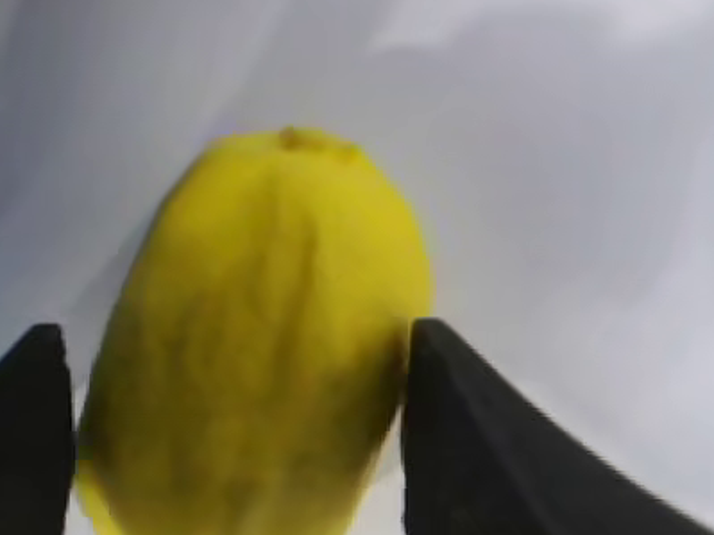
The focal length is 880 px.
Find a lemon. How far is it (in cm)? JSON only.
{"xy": [255, 374], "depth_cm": 10.8}
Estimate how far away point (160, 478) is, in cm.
11.1
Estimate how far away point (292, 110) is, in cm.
15.5
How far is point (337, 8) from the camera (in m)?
0.157
